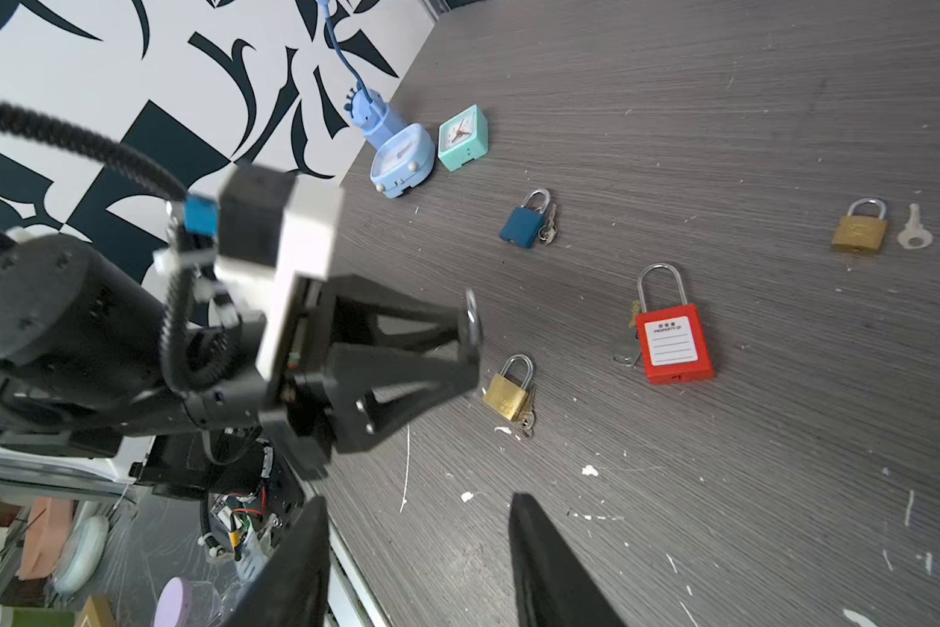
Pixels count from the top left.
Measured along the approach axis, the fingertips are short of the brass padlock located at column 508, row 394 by 20.8 cm.
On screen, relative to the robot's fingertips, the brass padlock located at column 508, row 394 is higher.
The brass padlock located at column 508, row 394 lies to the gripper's right.
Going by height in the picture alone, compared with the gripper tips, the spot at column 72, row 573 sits lower.
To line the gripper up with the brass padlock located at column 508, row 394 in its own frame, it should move 7.7 cm right and 14.9 cm down.
